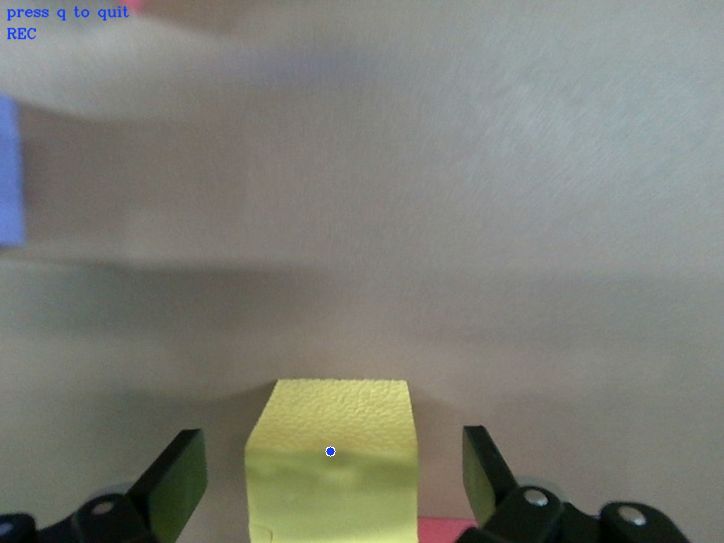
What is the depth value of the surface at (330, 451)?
5.8 inches
